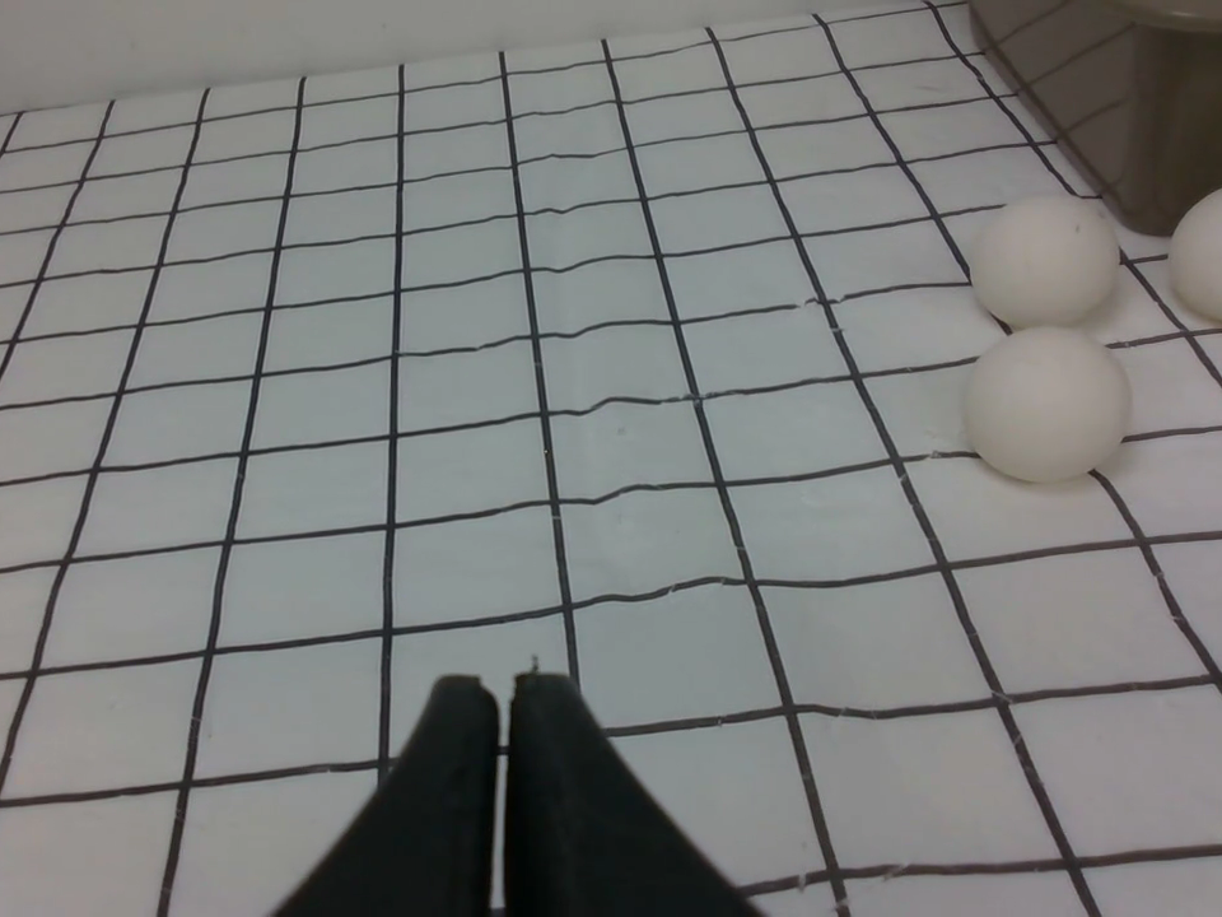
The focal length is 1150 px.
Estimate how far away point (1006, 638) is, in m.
0.256
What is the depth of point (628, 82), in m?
0.478
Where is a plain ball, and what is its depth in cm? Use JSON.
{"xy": [1046, 399], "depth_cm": 27.3}
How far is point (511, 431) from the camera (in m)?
0.329
